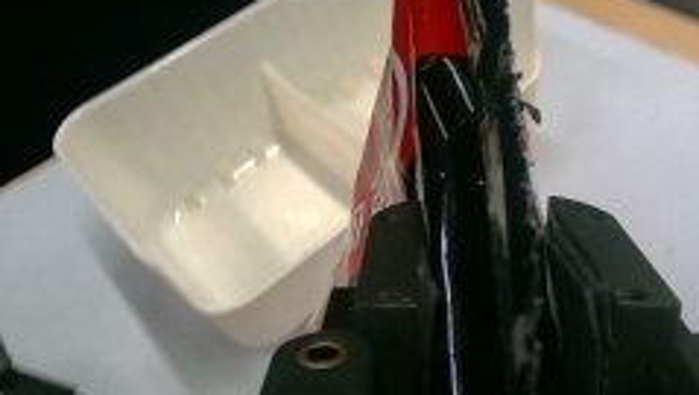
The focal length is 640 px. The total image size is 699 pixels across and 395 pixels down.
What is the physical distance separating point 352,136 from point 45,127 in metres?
1.103

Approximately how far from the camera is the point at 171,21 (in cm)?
132.1

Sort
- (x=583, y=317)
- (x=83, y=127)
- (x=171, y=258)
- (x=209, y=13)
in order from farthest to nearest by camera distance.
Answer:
1. (x=209, y=13)
2. (x=171, y=258)
3. (x=83, y=127)
4. (x=583, y=317)

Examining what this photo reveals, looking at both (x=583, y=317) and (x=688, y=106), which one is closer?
(x=583, y=317)

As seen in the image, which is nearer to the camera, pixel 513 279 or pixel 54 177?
pixel 513 279

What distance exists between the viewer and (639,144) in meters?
0.351

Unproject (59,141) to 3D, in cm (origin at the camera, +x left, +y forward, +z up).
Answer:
(14.3, 34.0, 2.7)

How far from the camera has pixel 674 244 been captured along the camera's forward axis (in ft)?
0.997

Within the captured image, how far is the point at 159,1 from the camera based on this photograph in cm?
128.4

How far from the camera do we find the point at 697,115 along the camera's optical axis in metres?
0.354

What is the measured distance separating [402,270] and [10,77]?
127.8 centimetres

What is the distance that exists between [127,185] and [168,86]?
6.1cm

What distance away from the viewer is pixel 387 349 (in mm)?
76

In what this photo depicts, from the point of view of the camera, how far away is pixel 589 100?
385 millimetres

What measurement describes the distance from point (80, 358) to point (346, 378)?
1.099 ft

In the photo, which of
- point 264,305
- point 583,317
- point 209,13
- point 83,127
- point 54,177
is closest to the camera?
point 583,317

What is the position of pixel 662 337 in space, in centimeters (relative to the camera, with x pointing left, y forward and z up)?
(-3.6, 6.9, -1.6)

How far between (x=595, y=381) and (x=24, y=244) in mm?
438

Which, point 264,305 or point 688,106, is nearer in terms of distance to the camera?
point 264,305

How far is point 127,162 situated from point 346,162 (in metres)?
0.123

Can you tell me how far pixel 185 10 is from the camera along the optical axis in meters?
1.329

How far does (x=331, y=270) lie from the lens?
0.314 metres

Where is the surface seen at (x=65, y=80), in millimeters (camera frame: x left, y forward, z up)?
(516, 1254, 215)
